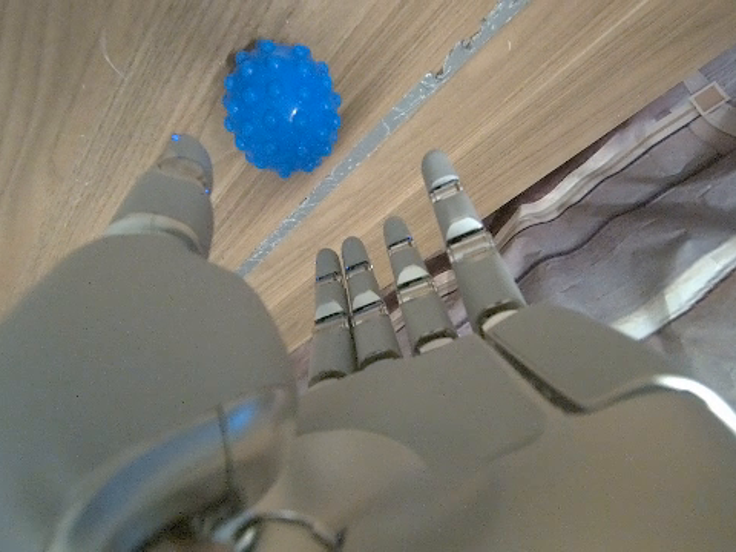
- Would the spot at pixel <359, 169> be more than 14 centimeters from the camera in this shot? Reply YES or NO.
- YES.
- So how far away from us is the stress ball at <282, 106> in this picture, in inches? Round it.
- Approximately 6 inches.
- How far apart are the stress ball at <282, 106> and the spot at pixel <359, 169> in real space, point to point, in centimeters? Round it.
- ~14 centimeters
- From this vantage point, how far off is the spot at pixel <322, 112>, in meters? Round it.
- 0.18 meters, roughly.
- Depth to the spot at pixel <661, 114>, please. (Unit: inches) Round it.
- It's 16 inches away.
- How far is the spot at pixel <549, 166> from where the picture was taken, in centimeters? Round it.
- 43 centimeters, roughly.
